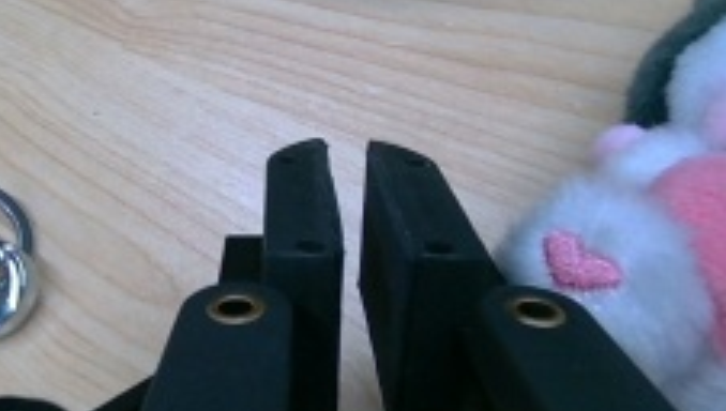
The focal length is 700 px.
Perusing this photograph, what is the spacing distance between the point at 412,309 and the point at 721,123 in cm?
6.4

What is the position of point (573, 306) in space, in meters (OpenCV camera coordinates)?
(0.021, 0.010, 0.074)

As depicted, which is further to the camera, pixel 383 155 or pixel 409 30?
pixel 409 30

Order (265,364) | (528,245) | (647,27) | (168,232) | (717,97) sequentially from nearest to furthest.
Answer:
(265,364)
(528,245)
(717,97)
(168,232)
(647,27)

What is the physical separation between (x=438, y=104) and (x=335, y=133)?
0.024m

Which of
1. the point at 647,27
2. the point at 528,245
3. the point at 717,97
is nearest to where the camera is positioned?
the point at 528,245

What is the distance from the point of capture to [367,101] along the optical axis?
0.509ft

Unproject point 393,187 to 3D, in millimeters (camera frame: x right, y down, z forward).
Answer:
(4, -2, 89)

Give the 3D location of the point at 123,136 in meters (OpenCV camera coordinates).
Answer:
(-0.053, -0.015, 0.151)

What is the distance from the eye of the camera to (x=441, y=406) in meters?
0.081

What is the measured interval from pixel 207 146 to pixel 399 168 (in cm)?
6.7

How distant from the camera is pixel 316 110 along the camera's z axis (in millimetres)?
154

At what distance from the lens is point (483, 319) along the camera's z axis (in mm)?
73

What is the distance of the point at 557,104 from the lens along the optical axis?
15.4 cm

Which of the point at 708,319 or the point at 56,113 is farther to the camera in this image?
the point at 56,113

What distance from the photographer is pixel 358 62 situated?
0.530 feet

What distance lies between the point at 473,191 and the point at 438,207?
0.058 meters

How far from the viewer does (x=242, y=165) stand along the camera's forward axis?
14.6 centimetres

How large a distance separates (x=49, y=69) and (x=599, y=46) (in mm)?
129

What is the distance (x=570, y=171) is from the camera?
5.69 inches

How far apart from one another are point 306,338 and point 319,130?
0.262 ft

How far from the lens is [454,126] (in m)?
0.151

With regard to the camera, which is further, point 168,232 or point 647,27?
point 647,27
